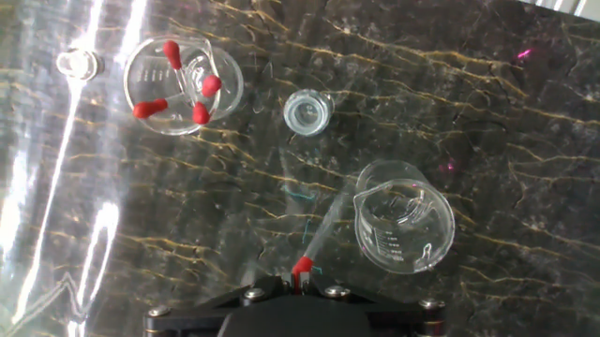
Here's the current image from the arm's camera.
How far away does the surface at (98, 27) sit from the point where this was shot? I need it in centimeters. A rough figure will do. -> About 47 cm
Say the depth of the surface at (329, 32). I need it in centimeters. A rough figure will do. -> About 45 cm
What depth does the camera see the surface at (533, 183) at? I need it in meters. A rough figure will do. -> About 0.46 m
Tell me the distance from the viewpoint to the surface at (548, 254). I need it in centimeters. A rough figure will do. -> About 47 cm
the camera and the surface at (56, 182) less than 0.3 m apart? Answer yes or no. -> No
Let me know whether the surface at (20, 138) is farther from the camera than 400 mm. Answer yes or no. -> Yes
